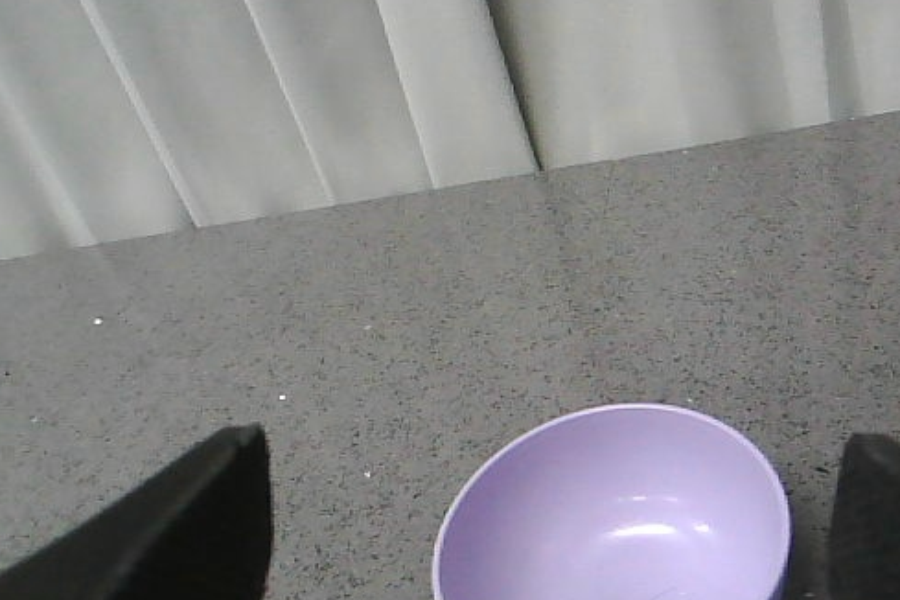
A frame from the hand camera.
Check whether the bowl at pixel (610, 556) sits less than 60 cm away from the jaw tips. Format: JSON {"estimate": true}
